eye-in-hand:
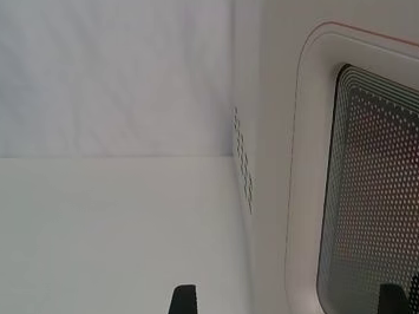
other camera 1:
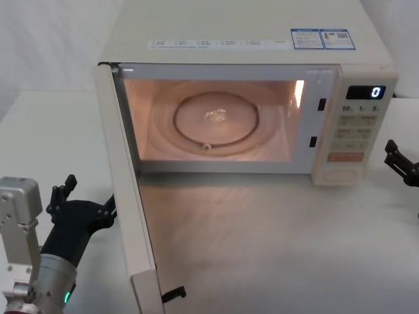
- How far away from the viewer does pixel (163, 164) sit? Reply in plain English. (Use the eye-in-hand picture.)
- 22.2 in, roughly.
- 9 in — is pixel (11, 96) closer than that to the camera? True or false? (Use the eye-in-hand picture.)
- False.
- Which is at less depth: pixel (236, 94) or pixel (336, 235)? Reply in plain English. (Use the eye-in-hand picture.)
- Pixel (336, 235) is closest.
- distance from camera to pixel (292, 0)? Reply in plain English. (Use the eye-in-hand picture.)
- Its depth is about 8.0 in.
